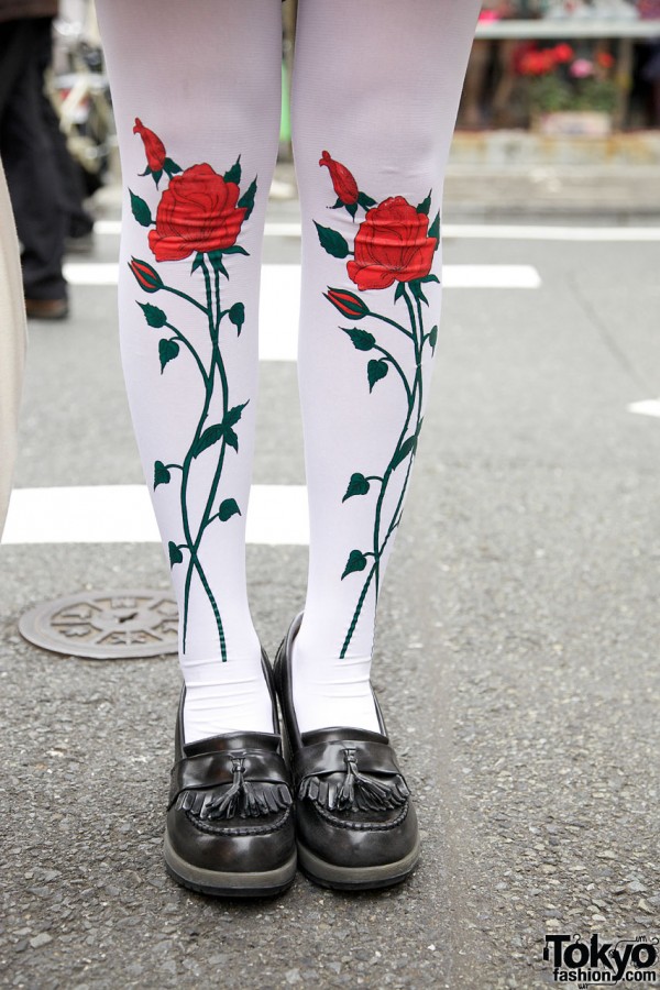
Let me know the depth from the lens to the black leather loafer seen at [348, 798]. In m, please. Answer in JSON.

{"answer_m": 1.43}

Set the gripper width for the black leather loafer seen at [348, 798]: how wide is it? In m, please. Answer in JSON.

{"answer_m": 0.08}

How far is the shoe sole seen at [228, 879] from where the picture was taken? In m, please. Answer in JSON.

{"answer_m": 1.39}

